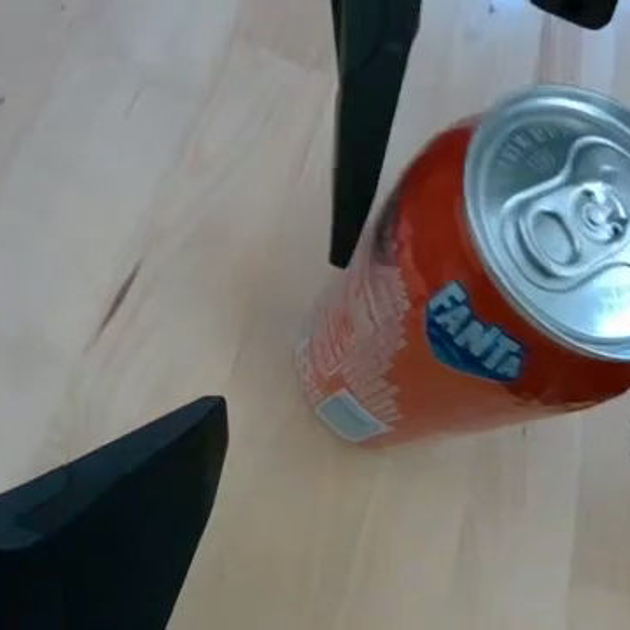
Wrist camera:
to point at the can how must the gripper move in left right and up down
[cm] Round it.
right: 2 centimeters, then up: 3 centimeters

